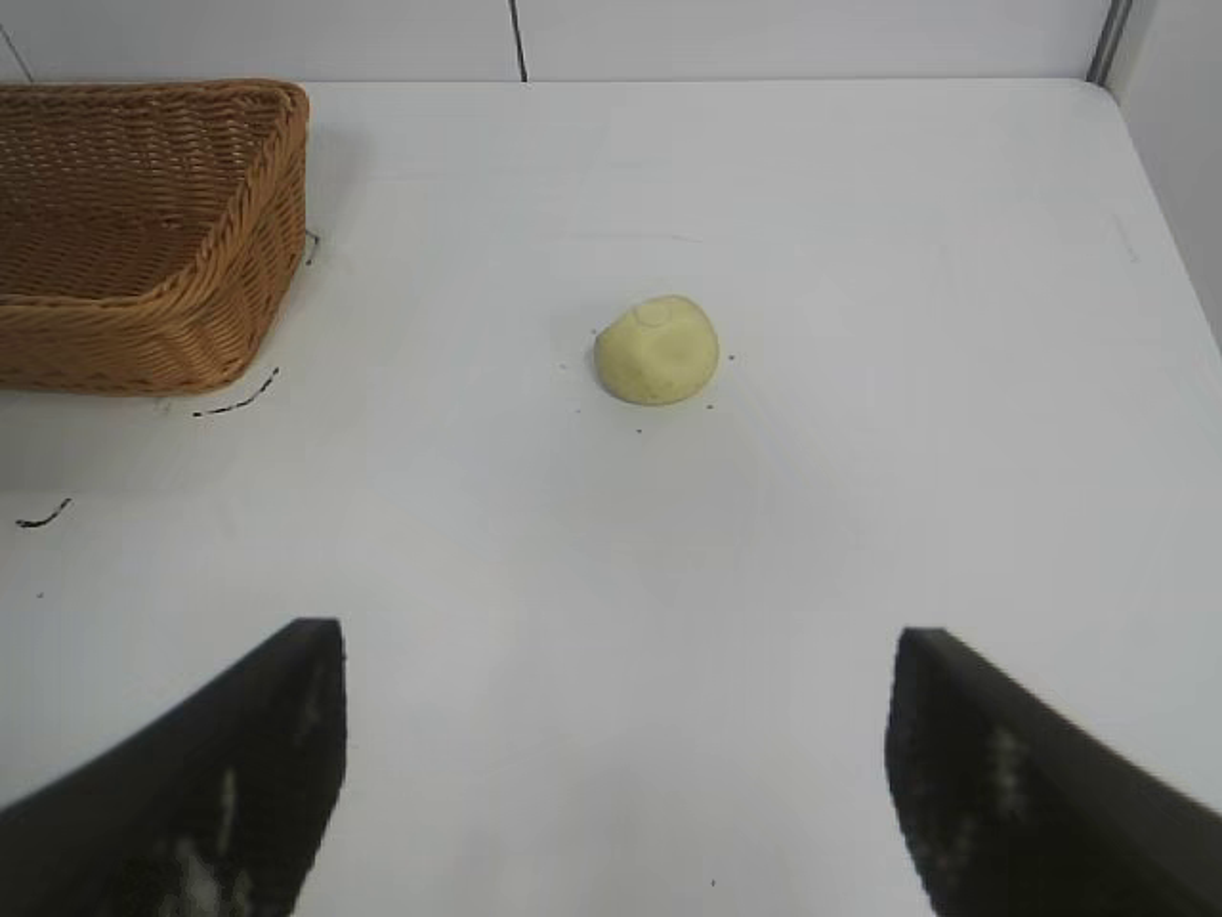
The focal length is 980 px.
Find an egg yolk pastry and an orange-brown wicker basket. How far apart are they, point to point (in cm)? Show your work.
Egg yolk pastry: at (659, 354), depth ≈ 47.8 cm
Orange-brown wicker basket: at (155, 304), depth ≈ 43.6 cm
Difference in the image plane ≈ 22.5 cm
Depth difference = 47.8 − 43.6 = 4.2 cm
Distance = √(difference in the image plane² + depth difference²) = √(22.5² + 4.2²) = 22.9 cm
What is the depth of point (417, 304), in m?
0.555
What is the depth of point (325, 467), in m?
0.479
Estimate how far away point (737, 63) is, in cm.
70.0
